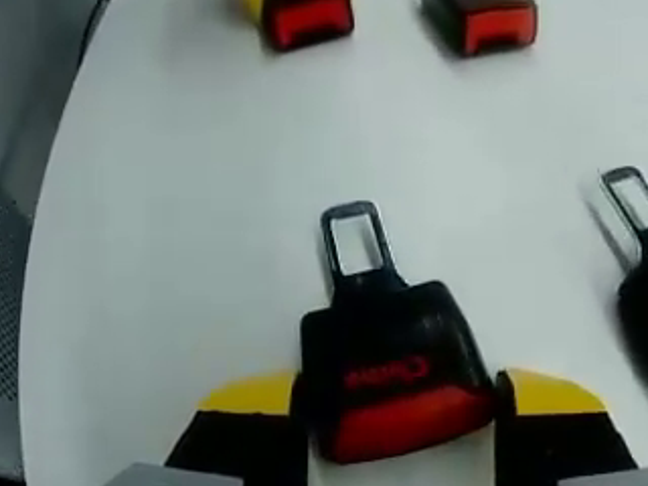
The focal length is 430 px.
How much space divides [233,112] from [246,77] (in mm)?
30

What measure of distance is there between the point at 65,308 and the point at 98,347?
31 mm

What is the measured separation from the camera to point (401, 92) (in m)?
0.205

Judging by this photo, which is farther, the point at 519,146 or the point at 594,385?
the point at 519,146

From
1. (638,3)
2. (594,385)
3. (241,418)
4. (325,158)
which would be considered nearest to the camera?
(241,418)

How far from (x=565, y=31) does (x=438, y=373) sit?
232 mm

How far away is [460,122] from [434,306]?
105mm

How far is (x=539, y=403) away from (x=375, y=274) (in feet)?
0.238

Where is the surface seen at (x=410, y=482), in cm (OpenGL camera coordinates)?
(2.3, -7.5, -11.6)

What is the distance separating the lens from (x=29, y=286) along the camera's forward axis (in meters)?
0.185

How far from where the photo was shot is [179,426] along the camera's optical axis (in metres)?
0.138

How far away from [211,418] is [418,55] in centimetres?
21.0

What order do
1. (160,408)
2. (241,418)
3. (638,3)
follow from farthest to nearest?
(638,3), (160,408), (241,418)

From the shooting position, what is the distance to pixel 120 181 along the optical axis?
0.210m

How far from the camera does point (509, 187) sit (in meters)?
0.163

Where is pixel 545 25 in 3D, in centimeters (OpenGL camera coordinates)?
(13.9, 13.7, -22.0)

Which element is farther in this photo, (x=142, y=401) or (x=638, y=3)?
(x=638, y=3)

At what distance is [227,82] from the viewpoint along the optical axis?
0.237 meters

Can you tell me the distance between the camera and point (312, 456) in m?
0.125

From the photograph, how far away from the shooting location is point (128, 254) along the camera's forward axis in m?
0.183

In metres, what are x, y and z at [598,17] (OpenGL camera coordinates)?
(0.185, 0.152, -0.218)

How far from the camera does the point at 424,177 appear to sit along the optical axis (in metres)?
0.175

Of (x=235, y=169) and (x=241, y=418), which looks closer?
(x=241, y=418)
